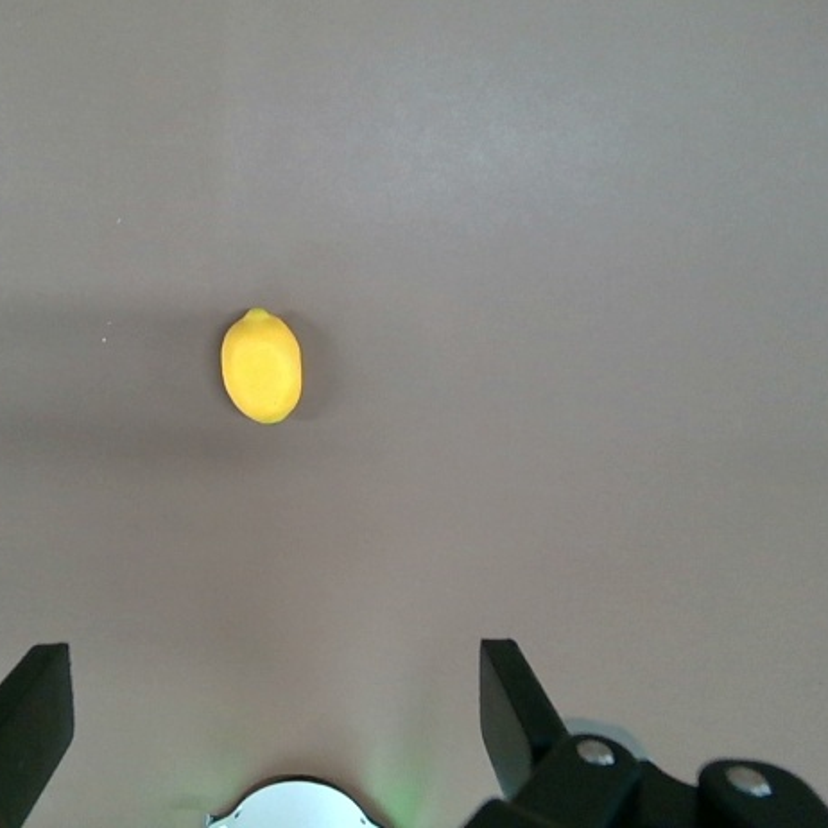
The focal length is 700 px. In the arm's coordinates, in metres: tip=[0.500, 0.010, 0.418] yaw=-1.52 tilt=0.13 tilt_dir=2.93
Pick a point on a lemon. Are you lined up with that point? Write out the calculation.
Lemon: pixel (258, 345)
Spot straight below the gripper: (321, 347)
Offset right in the image: about -0.045 m
Offset up in the image: about 0.011 m
Image right, in the arm's axes = (cos(yaw), sin(yaw)) = (cos(-1.52), sin(-1.52)) = (0.051, -0.999)
Image up, in the arm's axes = (-sin(yaw), cos(yaw)) = (0.999, 0.051)
Move = offset right * image right + offset up * image up = -0.045 * (0.051, -0.999) + 0.011 * (0.999, 0.051) = (0.009, 0.046) m
Target = tip + move = (0.500, 0.010) + (0.009, 0.046) = (0.509, 0.056) m
Distance to move = sqrt(0.009^2 + 0.046^2) = 0.047 m
Lined up (within 0.02 m)? 0.047 >= 0.02, so no
